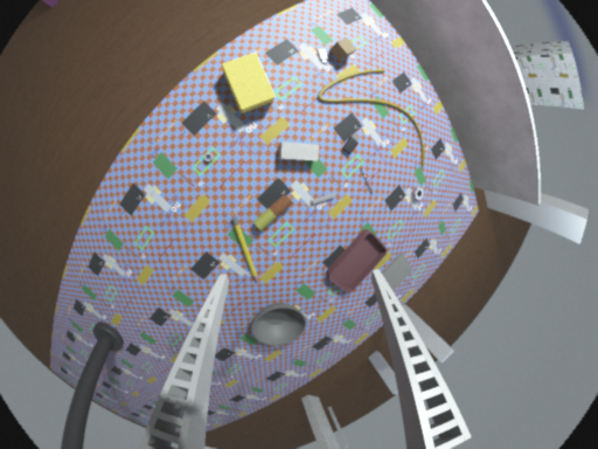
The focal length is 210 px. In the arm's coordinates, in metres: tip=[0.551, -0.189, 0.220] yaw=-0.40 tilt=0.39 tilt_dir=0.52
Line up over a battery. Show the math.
Battery: at (272, 212)
Going straight down, the gripper lands at: (262, 200)
Gap right in the image ≈ 0.015 m
Gap up in the image ≈ -0.017 m
Image right, in the arm's axes = (cos(yaw), sin(yaw)) = (cos(-0.40), sin(-0.40)) = (0.921, -0.389)
Image up, in the arm's axes = (-sin(yaw), cos(yaw)) = (0.389, 0.921)
Move = gap right × image right + gap up × image up = 0.015 × (0.921, -0.389) + (-0.017) × (0.389, 0.921) = (0.007, -0.021) m
Goal = tip + move = (0.551, -0.189) + (0.007, -0.021) = (0.558, -0.210) m
Length of the move = √(0.007² + (-0.021)²) = 0.022 m
Lined up before the move (within 0.02 m)? 0.022 ≥ 0.02, so no
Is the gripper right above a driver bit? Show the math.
Driver bit: at (322, 199)
Going straight down, the gripper lands at: (262, 200)
Gap right in the image ≈ 0.105 m
Gap up in the image ≈ -0.005 m
Image right, in the arm's axes = (cos(yaw), sin(yaw)) = (cos(-0.40), sin(-0.40)) = (0.921, -0.389)
Image up, in the arm's axes = (-sin(yaw), cos(yaw)) = (0.389, 0.921)
Move = gap right × image right + gap up × image up = 0.105 × (0.921, -0.389) + (-0.005) × (0.389, 0.921) = (0.095, -0.045) m
Goal = tip + move = (0.551, -0.189) + (0.095, -0.045) = (0.646, -0.234) m
Length of the move = √(0.095² + (-0.045)²) = 0.105 m
Lined up (within 0.02 m)? 0.105 ≥ 0.02, so no
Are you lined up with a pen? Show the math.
Pen: at (244, 247)
Going straight down, the gripper lands at: (262, 200)
Gap right in the image ≈ -0.038 m
Gap up in the image ≈ -0.077 m
Image right, in the arm's axes = (cos(yaw), sin(yaw)) = (cos(-0.40), sin(-0.40)) = (0.921, -0.389)
Image up, in the arm's axes = (-sin(yaw), cos(yaw)) = (0.389, 0.921)
Move = gap right × image right + gap up × image up = -0.038 × (0.921, -0.389) + (-0.077) × (0.389, 0.921) = (-0.065, -0.056) m
Goal = tip + move = (0.551, -0.189) + (-0.065, -0.056) = (0.486, -0.245) m
Length of the move = √((-0.065)² + (-0.056)²) = 0.086 m
Lined up (within 0.02 m)? 0.086 ≥ 0.02, so no
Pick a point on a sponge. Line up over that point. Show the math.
Sponge: at (248, 83)
Going straight down, the gripper lands at: (262, 200)
Gap right in the image ≈ -0.017 m
Gap up in the image ≈ 0.187 m
Image right, in the arm's axes = (cos(yaw), sin(yaw)) = (cos(-0.40), sin(-0.40)) = (0.921, -0.389)
Image up, in the arm's axes = (-sin(yaw), cos(yaw)) = (0.389, 0.921)
Move = gap right × image right + gap up × image up = -0.017 × (0.921, -0.389) + 0.187 × (0.389, 0.921) = (0.057, 0.179) m
Goal = tip + move = (0.551, -0.189) + (0.057, 0.179) = (0.608, -0.010) m
Length of the move = √(0.057² + 0.179²) = 0.188 m
Lined up before the move (within 0.02 m)? 0.188 ≥ 0.02, so no
